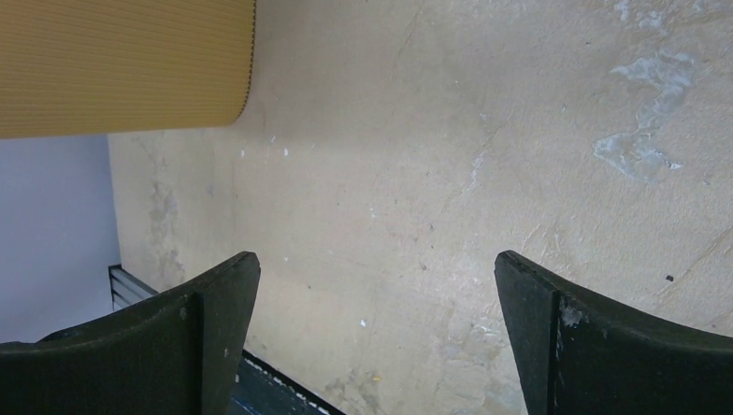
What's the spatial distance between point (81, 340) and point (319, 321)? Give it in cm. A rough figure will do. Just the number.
31

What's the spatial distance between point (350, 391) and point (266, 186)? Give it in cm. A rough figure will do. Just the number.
20

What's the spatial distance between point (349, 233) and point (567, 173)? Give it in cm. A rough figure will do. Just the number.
17

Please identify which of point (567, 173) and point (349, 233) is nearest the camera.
point (567, 173)

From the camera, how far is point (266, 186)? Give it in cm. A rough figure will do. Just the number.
40

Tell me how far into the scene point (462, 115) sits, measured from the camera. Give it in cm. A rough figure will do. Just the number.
25

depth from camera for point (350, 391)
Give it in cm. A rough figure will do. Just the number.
35

